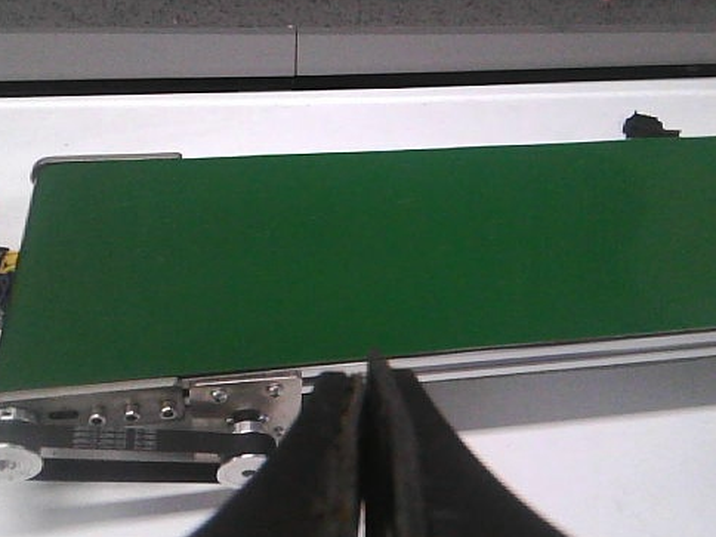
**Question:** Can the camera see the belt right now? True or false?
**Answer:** True.

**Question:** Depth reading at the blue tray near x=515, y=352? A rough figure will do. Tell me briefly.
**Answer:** No blue tray in view, so I can't say.

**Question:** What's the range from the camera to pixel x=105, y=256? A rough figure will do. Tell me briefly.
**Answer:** Roughly 0.36 m.

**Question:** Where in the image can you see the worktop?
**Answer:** x=659, y=508

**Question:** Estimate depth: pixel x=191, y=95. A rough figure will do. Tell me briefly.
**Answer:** It's 0.57 m away.

